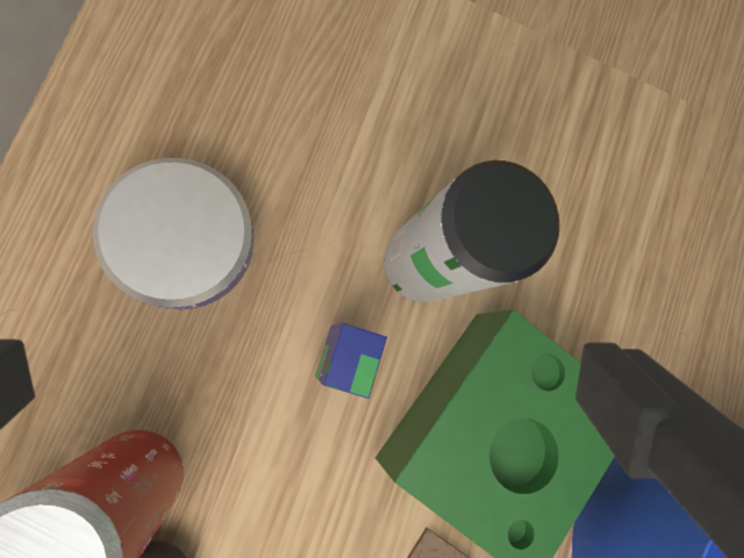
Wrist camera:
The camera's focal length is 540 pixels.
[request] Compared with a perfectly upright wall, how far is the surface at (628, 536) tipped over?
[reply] 3 deg
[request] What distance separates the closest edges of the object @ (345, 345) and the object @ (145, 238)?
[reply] 2.4 inches
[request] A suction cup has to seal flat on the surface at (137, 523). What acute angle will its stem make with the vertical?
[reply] 90 deg
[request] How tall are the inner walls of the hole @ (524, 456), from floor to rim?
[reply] 0.6 inches
